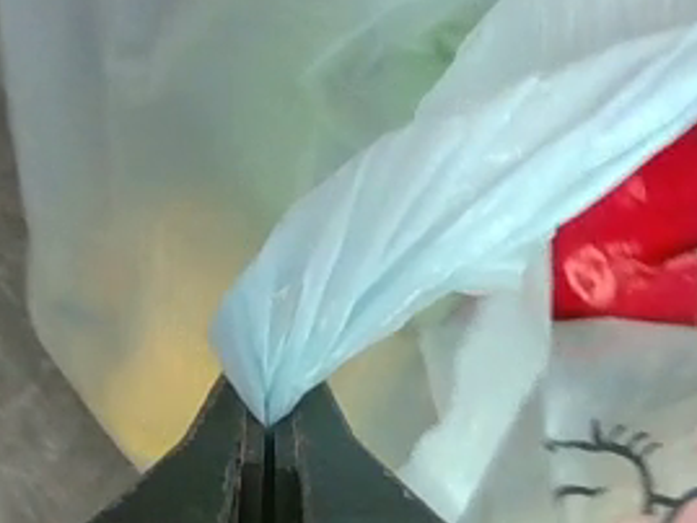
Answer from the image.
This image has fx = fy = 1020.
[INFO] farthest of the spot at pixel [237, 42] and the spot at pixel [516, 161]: spot at pixel [237, 42]
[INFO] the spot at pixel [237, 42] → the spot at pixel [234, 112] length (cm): 2.4
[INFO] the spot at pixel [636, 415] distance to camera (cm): 27.8
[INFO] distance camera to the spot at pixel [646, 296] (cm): 29.6
